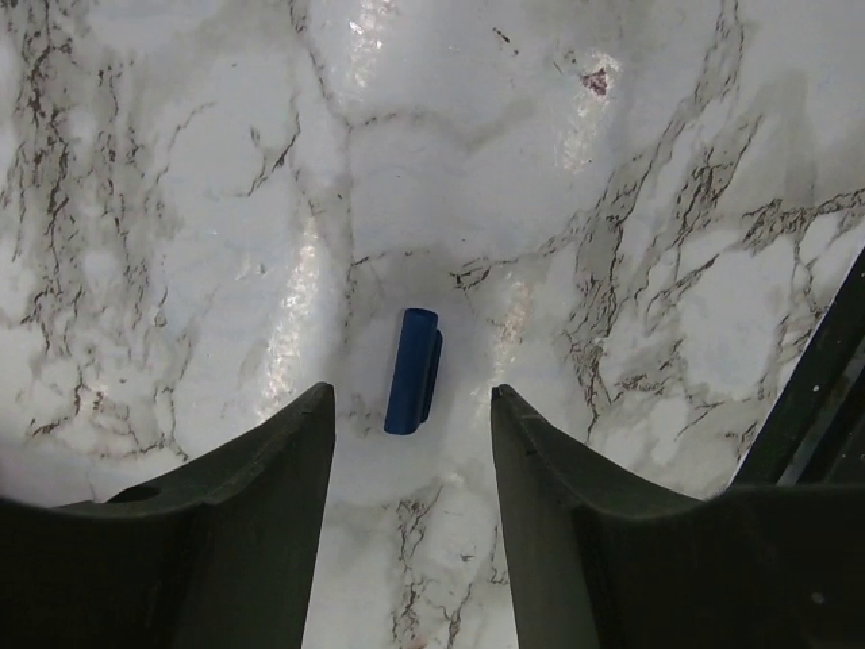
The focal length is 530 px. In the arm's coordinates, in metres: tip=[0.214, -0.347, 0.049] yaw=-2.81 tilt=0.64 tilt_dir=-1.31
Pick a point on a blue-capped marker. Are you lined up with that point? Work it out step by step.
Blue-capped marker: at (419, 352)
Spot straight below the gripper: (412, 372)
Gap right in the image ≈ 0.002 m
Gap up in the image ≈ 0.007 m
Image right, in the arm's axes = (cos(yaw), sin(yaw)) = (cos(-2.81), sin(-2.81)) = (-0.946, -0.326)
Image up, in the arm's axes = (-sin(yaw), cos(yaw)) = (0.326, -0.946)
Move = gap right * image right + gap up * image up = 0.002 * (-0.946, -0.326) + 0.007 * (0.326, -0.946) = (0.000, -0.007) m
New position = tip + move = (0.214, -0.347) + (0.000, -0.007) = (0.214, -0.354) m
Length of the move = sqrt(0.000^2 + (-0.007)^2) = 0.007 m
Lined up (within 0.02 m)? 0.007 < 0.02, so yes
